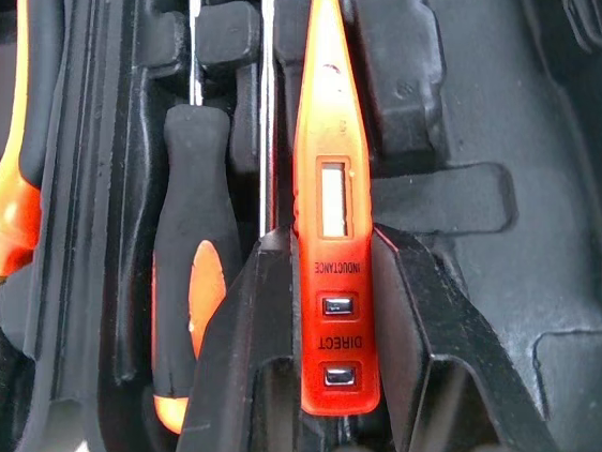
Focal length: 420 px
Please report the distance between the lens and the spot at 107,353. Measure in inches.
3.8
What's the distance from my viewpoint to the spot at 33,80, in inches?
4.5
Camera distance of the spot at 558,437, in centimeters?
10.2
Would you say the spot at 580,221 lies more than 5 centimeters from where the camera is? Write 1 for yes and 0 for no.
1
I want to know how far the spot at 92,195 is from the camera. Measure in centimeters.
10.4
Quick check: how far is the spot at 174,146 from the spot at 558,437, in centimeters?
11.9
